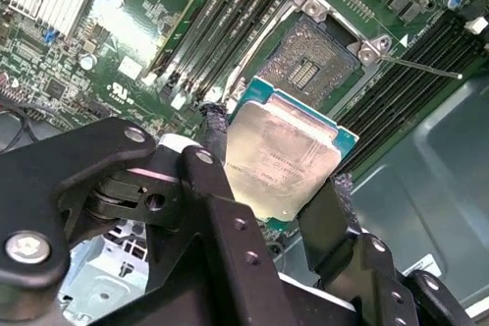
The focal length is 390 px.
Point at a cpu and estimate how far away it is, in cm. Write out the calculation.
Position in the image: (284, 153)
Opposite edges: (228, 127), (321, 185)
Size in the image = sqrt((321 - 228)**2 + (185 - 127)**2) = 110 px
True size ~ 4.2 cm
Depth = focal length * true size / size in the image = 390 * 4.2 / 110 = 14.9 cm
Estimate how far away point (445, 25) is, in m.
0.24
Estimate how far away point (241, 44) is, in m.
0.25
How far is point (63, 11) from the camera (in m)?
0.24
